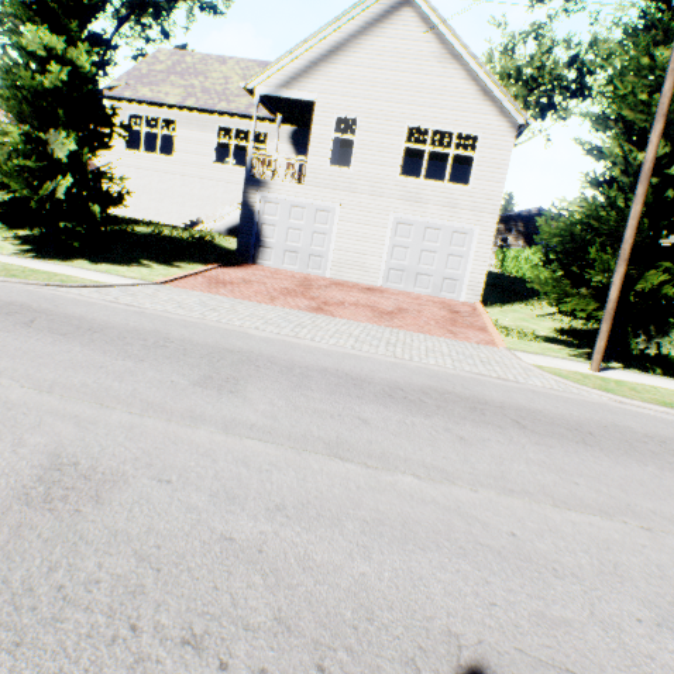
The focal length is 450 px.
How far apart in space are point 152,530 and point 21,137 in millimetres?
14025

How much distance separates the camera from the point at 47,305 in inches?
352

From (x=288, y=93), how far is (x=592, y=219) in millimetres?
12261

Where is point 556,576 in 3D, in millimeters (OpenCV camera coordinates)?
(1676, 1813, 3491)

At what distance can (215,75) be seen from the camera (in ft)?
82.9

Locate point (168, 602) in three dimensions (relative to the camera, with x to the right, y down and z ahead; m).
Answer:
(-0.99, 1.55, 2.77)

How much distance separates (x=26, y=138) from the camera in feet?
42.3

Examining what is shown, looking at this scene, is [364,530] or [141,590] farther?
[364,530]

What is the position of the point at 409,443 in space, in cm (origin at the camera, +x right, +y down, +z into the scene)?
(86, 124, 537)

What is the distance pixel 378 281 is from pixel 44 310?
39.7 ft

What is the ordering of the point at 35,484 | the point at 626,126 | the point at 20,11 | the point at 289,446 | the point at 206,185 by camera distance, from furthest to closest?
1. the point at 206,185
2. the point at 20,11
3. the point at 626,126
4. the point at 289,446
5. the point at 35,484

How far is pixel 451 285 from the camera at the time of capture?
58.2ft

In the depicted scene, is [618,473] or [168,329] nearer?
[618,473]

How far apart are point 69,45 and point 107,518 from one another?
1576 centimetres

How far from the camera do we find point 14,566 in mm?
2864

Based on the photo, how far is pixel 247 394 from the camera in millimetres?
6100

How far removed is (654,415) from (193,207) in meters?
22.4

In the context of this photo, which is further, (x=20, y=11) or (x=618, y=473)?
(x=20, y=11)

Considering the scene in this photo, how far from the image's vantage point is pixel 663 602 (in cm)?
338

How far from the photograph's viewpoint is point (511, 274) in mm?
34594

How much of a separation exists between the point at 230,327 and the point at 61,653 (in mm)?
7356

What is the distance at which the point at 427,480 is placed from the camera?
461 centimetres

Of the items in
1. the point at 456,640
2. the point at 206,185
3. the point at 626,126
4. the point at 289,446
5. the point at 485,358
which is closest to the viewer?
the point at 456,640
